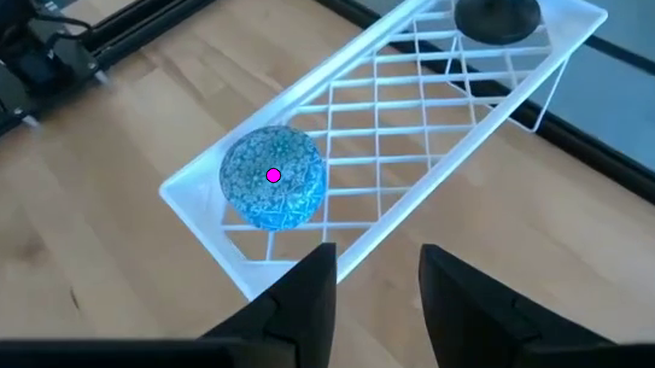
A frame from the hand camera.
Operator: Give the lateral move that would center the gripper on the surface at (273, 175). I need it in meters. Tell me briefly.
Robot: From here, 0.05 metres left.
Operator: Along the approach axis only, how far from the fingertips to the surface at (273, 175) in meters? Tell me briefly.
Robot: 0.12 metres ahead.
